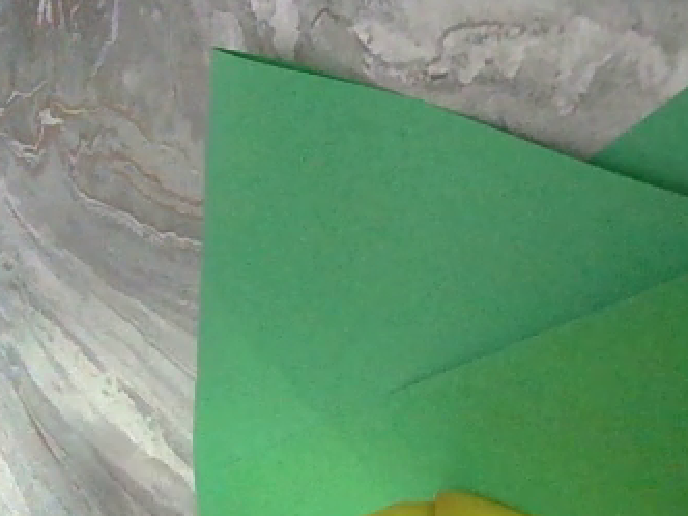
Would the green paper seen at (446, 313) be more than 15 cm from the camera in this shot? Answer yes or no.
no

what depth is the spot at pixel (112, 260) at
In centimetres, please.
roughly 15.9 cm

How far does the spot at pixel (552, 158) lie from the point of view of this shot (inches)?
roughly 2.9 in

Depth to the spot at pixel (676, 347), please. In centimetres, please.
roughly 6.5 cm

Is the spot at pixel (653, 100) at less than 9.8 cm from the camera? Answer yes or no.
yes

